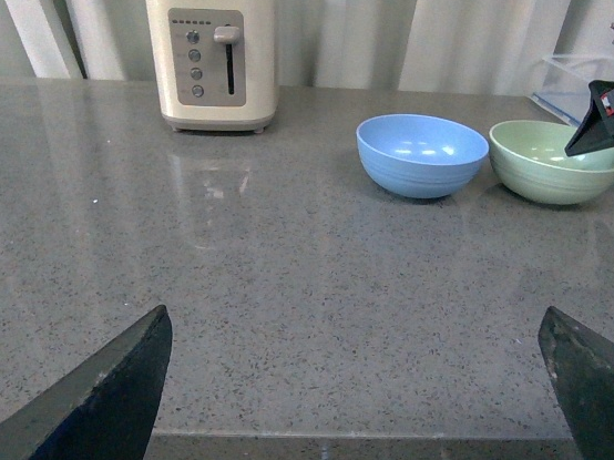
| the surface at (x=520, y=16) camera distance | 73 cm |
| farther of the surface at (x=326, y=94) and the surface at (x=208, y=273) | the surface at (x=326, y=94) |
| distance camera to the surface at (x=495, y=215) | 43 cm |
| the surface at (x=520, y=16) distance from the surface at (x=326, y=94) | 35 cm |
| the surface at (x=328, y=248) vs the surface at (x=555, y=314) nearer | the surface at (x=555, y=314) |
